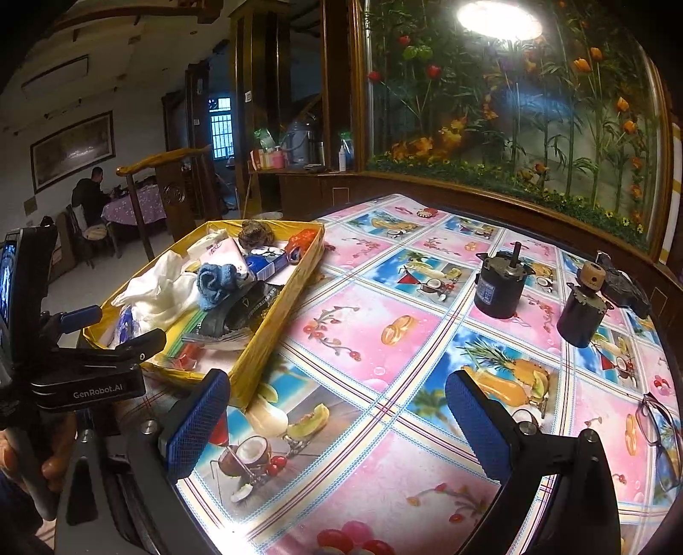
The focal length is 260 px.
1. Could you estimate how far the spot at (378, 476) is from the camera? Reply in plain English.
The camera is 5.6 inches from the spot at (378, 476).
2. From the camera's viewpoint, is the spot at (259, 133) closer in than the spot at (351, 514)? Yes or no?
No.
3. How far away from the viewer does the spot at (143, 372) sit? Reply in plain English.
Around 8.1 inches.
